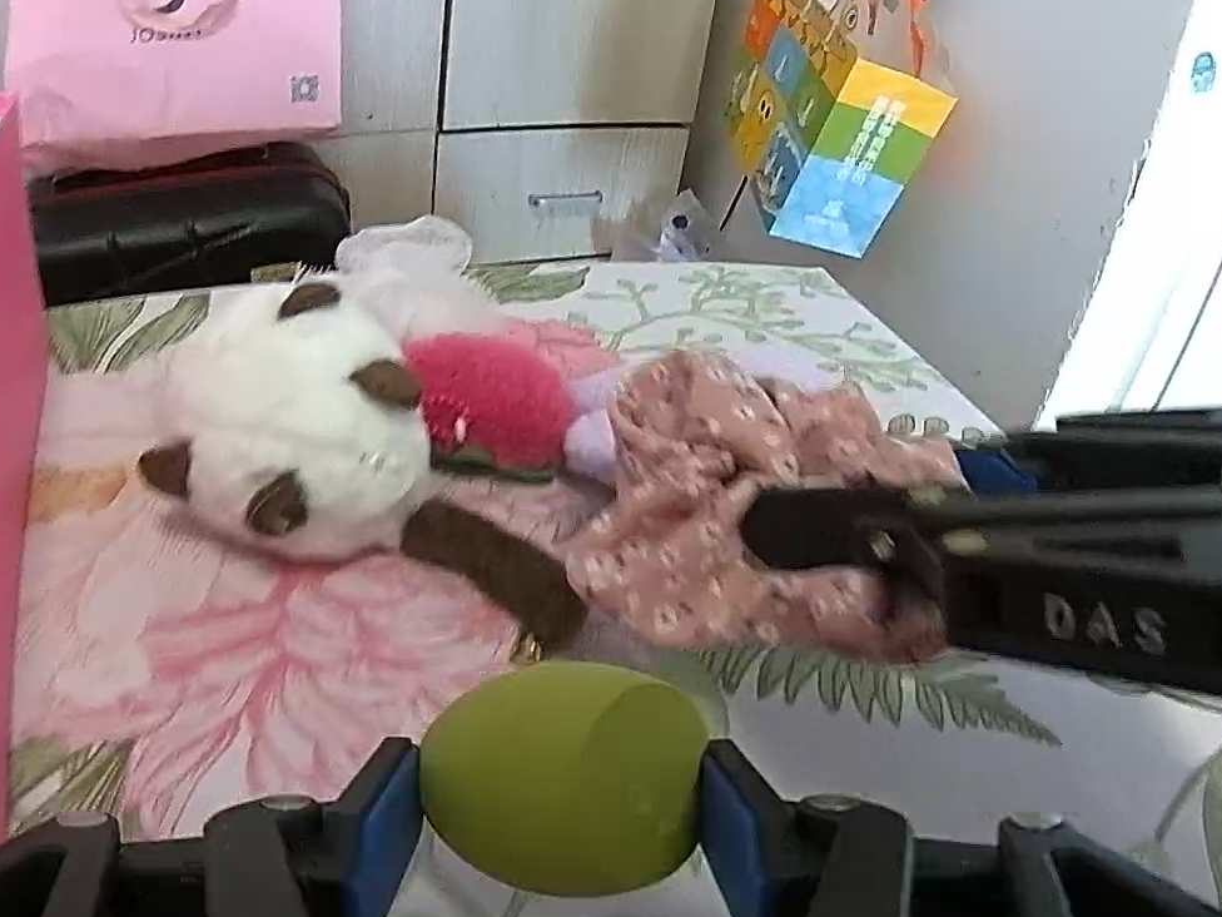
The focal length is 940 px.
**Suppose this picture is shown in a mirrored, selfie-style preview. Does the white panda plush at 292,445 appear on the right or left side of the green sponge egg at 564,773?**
right

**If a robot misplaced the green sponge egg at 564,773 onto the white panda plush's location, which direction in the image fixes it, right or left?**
right

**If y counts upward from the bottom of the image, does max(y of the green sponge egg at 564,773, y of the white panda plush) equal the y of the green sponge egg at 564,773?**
no

